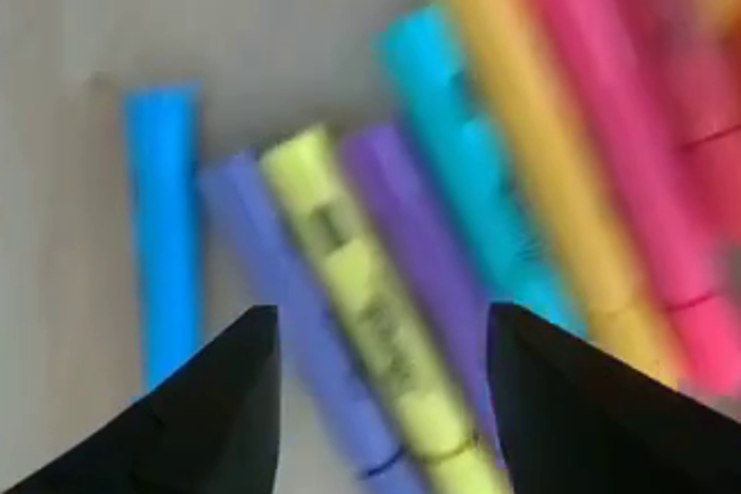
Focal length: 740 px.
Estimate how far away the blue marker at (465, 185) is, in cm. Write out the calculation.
Actual size ~ 1.7 cm
Endpoints: (443, 195), (507, 167)
Size in pixels = sqrt((507 - 443)**2 + (195 - 167)**2) = 70 px
Depth = focal length * actual size / size in pixels = 740 * 1.7 / 70 = 18.0 cm
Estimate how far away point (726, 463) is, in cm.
6.3
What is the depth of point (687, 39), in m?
0.17
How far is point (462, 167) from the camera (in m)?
0.18
